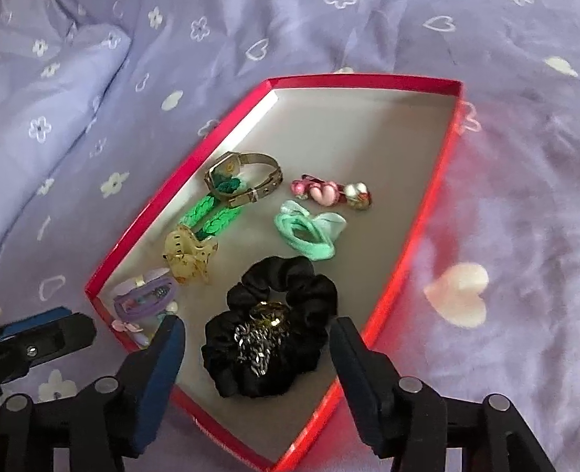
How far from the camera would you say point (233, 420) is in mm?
149

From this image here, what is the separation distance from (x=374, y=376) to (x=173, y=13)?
0.608m

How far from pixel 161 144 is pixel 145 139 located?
46 millimetres

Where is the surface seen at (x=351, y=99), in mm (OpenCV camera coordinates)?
(61, -129, 286)

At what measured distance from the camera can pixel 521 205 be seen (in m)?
0.162

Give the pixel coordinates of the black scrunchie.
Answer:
(274, 336)

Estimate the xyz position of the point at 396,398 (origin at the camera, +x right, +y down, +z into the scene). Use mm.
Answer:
(29, 42, 74)

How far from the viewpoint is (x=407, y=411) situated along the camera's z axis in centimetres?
7.0

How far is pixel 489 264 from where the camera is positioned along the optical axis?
152mm

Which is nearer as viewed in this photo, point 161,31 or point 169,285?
point 169,285

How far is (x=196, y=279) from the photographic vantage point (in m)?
0.217

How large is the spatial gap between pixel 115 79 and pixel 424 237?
65.8cm

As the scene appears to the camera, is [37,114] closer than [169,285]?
No

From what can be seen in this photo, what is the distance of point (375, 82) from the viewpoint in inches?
10.32

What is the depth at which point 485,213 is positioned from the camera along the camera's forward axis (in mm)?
170

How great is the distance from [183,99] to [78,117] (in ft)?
0.868

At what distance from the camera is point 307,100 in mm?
312

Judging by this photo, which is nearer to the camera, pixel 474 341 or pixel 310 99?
pixel 474 341
